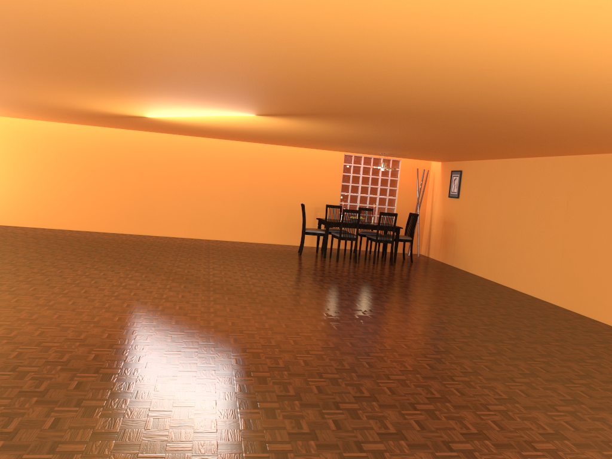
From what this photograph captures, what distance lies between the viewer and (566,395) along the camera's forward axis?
320 centimetres

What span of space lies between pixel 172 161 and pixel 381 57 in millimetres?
7137

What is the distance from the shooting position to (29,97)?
5192mm

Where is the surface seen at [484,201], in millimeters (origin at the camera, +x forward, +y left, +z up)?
(7839, -2638, 411)

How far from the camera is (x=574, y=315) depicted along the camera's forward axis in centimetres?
561

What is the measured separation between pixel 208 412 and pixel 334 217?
21.9 feet

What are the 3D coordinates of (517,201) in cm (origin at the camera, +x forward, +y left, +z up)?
(699, -280, 37)

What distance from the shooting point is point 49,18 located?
2207mm

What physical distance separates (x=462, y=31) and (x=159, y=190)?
774 cm

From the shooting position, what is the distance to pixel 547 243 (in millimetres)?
6321

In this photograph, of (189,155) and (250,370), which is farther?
(189,155)

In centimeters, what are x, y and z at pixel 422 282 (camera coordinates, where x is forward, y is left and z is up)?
(681, -149, -68)

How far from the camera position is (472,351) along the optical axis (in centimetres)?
395

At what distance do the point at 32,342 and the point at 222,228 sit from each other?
237 inches

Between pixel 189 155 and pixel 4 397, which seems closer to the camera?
pixel 4 397

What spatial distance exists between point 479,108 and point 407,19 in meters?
1.82

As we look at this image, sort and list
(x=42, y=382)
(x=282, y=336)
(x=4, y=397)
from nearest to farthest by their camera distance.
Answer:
1. (x=4, y=397)
2. (x=42, y=382)
3. (x=282, y=336)

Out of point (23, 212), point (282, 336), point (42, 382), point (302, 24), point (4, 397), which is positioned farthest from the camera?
point (23, 212)

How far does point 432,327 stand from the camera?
4556 millimetres

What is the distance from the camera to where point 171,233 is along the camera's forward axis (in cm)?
911

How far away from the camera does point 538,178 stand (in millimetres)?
6585

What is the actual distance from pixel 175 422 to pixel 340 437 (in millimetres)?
750
